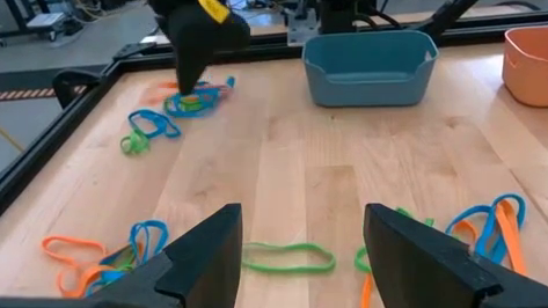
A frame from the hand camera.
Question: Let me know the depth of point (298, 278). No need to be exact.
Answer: Point (298, 278) sits about 27 cm away.

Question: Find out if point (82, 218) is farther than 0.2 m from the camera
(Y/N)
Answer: Y

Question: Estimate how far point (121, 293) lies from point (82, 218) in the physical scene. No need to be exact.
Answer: I'd say 33 cm.

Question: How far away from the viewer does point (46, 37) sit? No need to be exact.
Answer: 368 cm.

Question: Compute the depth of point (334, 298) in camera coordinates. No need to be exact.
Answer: About 26 cm.

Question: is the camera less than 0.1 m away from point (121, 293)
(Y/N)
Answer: Y

